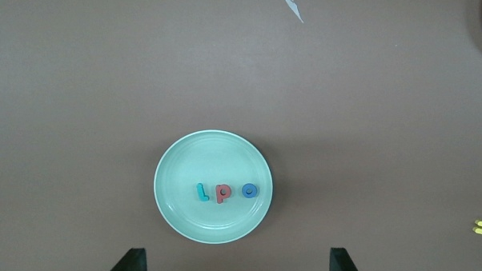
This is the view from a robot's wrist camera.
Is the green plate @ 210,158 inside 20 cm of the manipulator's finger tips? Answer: no
